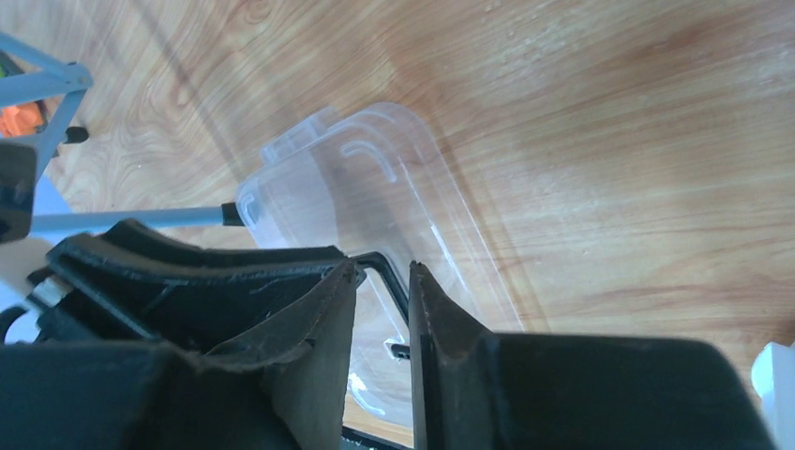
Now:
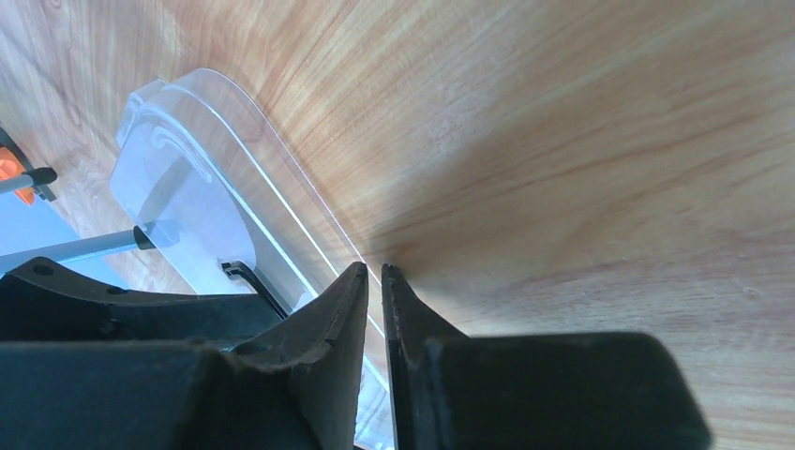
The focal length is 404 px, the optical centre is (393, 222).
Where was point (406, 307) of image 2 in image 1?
on the gripper
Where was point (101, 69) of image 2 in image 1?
[264, 75]
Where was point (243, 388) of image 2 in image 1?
on the gripper
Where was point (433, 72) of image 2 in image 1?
[609, 160]
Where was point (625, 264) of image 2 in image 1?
[691, 286]
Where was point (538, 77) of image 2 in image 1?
[678, 179]
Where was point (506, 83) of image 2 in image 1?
[656, 177]
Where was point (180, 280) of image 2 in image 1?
hidden
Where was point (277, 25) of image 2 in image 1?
[497, 103]
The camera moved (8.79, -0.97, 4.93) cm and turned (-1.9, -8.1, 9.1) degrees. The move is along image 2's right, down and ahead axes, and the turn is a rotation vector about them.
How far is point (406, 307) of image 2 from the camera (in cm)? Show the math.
In image 1: it moves with the camera, so can't triangulate
Estimated depth ≈ 9.8 cm
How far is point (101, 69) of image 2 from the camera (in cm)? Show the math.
In image 1: (264, 75)
Lens distortion: small
With the camera's turn undone = (264, 75) rotated by (1.9, 8.1, -9.1) degrees = (301, 83)
Disparity in x = 301 − 101 = 200 px
Pixels from centre = 301 − 393 = -92 px
Depth = (focal length × move right − pixels from centre × move ahead) / disparity = (404 × 8.79 − (-92) × 4.93) / 200 = (3551.16 − (-453.56)) / 200 = 4004.72 / 200 = 20.0 cm
